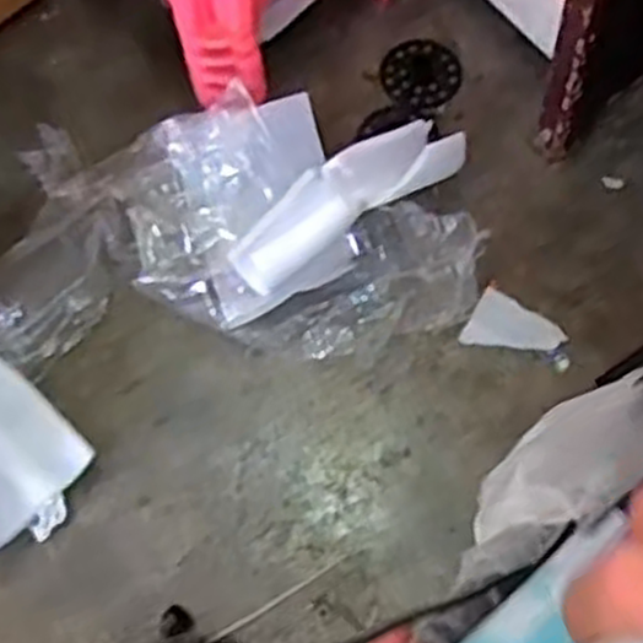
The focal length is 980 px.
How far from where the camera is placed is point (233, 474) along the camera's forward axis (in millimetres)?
795

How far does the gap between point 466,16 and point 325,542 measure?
1.727 feet

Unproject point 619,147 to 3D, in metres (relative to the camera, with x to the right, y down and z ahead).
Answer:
(0.274, -0.160, 0.897)

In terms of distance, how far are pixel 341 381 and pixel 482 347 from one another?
123 mm

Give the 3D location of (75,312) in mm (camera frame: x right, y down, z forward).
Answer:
(-203, -6, 836)

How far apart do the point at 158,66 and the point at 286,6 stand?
134 mm

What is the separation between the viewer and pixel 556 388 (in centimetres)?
80.2

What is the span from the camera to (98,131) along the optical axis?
0.939 meters

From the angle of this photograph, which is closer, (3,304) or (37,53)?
(3,304)

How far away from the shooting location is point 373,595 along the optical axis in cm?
74.5

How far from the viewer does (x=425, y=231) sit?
2.714ft

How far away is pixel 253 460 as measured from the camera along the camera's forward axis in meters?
0.799

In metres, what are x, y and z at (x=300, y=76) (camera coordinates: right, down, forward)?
(-0.019, -0.230, 0.956)

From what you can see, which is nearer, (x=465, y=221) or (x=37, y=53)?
(x=465, y=221)

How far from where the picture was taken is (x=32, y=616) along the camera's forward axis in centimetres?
75.7

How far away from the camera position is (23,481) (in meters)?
0.781

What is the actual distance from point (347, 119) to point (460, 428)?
1.054ft

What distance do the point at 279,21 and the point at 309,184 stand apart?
0.235 metres

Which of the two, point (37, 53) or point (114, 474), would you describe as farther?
point (37, 53)

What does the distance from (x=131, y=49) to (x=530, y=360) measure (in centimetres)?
48.1

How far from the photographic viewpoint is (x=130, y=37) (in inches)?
38.40
